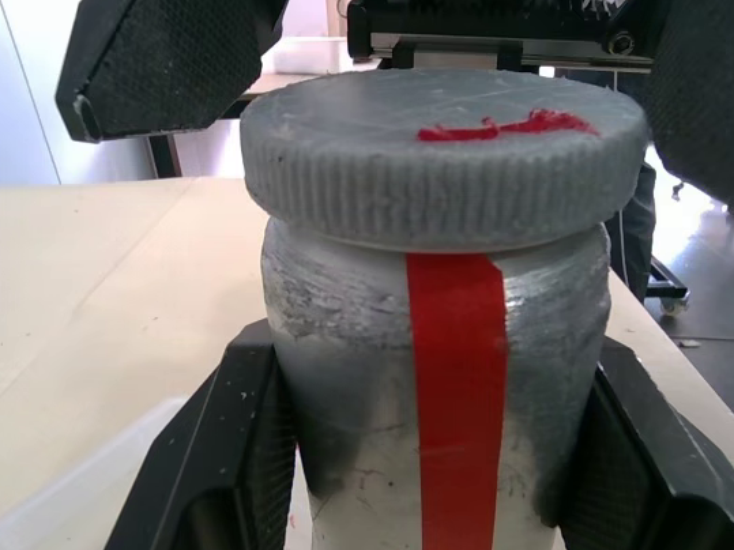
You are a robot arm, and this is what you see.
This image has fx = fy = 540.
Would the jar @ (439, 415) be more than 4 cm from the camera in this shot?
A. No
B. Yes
B

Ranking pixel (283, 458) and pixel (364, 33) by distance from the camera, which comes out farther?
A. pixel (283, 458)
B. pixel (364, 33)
B

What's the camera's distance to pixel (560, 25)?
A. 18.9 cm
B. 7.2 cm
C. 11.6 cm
C

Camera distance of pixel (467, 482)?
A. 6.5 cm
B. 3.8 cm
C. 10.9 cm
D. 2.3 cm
A

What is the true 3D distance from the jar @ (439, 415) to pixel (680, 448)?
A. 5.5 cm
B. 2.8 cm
B

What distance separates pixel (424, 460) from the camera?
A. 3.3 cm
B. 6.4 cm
B

